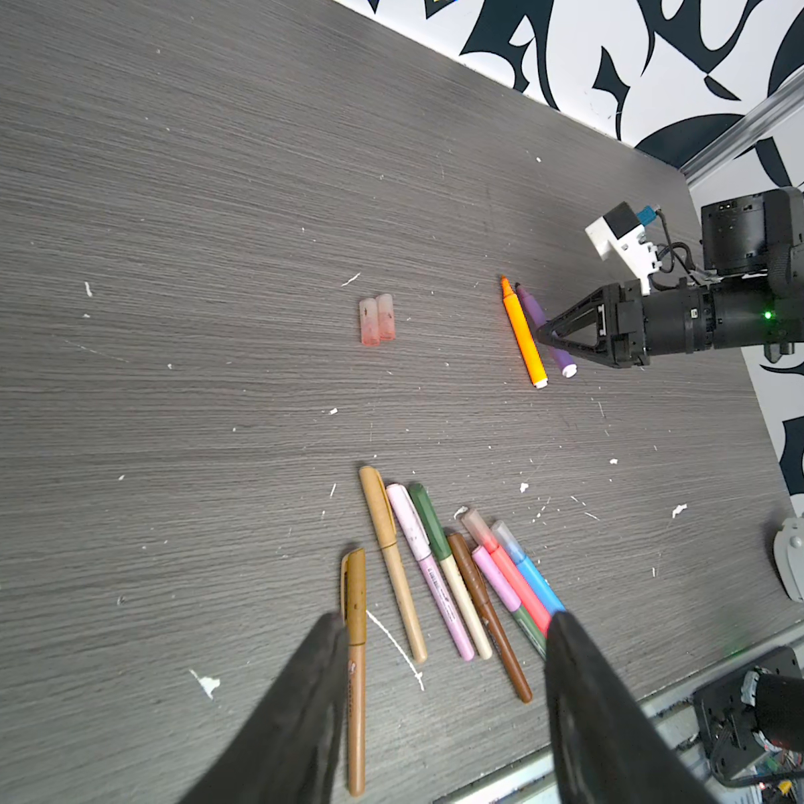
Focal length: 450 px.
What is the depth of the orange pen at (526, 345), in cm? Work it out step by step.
Actual size ~ 12.1 cm
Endpoints: (503, 277), (541, 387)
Apparent size = sqrt((541 - 503)**2 + (387 - 277)**2) = 116 px
Depth = focal length * actual size / apparent size = 450 * 12.1 / 116 = 46.9 cm
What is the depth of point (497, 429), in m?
0.437
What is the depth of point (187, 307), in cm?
32.7
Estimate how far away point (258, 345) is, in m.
0.344
